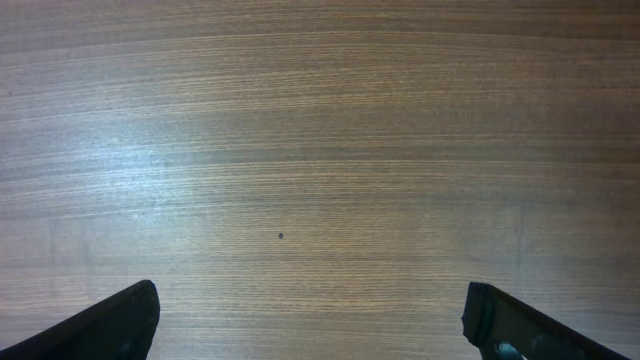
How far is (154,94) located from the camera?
0.341 meters

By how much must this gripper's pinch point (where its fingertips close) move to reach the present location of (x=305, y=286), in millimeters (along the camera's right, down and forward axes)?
(-11, 73, 231)

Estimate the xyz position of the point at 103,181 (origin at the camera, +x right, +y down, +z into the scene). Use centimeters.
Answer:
(-22.7, 0.2, 34.2)

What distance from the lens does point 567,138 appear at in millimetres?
314

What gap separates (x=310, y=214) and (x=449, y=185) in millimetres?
141

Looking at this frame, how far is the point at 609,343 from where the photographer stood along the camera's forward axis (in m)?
0.306

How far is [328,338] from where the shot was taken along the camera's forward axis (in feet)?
1.059

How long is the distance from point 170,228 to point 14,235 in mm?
175

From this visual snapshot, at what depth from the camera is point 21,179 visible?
0.348 metres

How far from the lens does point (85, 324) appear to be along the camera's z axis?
66mm

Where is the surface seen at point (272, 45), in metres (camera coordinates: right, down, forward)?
(-0.046, -0.138, 0.334)

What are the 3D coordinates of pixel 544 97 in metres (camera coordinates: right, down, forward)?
(0.224, -0.081, 0.316)

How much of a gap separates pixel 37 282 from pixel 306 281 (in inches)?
11.39

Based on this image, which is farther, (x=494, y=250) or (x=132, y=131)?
(x=132, y=131)

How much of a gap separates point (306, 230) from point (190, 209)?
0.122m

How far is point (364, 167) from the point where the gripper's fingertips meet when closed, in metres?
0.240

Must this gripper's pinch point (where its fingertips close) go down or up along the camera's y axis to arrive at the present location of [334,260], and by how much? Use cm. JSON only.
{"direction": "down", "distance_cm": 4.6}

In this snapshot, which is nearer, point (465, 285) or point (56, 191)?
point (465, 285)

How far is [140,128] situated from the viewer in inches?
13.43

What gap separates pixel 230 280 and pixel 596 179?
374 millimetres

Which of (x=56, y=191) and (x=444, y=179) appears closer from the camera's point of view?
(x=444, y=179)

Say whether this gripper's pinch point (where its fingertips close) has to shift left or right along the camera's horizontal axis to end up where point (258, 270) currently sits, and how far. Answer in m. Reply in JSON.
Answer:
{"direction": "left", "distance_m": 0.059}

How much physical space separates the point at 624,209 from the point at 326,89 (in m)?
0.311

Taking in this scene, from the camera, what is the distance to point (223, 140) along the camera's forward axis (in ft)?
1.099

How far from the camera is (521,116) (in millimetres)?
317
